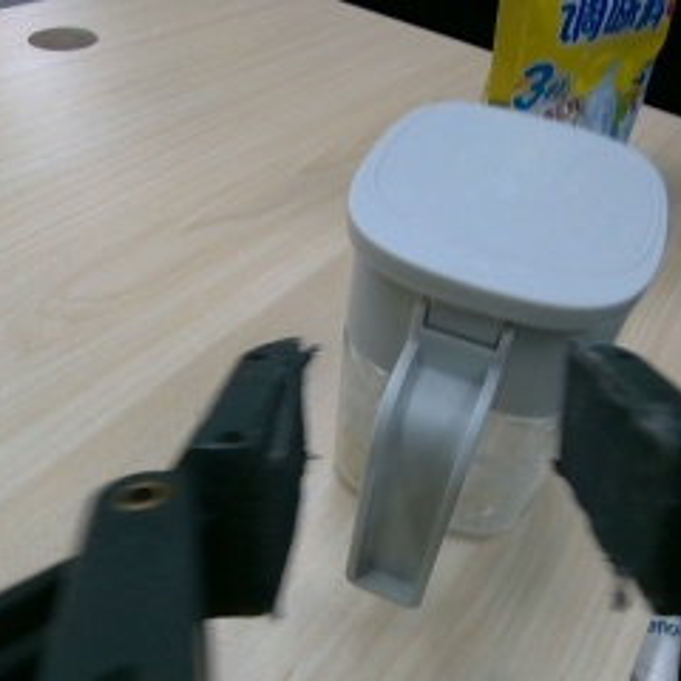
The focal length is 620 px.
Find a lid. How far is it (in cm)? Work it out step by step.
Location: (509, 205)
Opposite edges: (359, 171), (659, 258)
Apparent size = √((659 − 359)² + (258 − 171)²) = 312 px
True size ≈ 7.3 cm
Distance from the camera = focal length × true size ÷ apparent size = 620 × 7.3 ÷ 312 = 14.5 cm
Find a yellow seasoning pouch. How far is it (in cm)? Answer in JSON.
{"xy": [574, 46], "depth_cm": 26.1}
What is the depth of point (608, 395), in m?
0.086
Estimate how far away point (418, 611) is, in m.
0.192
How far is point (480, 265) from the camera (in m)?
0.131
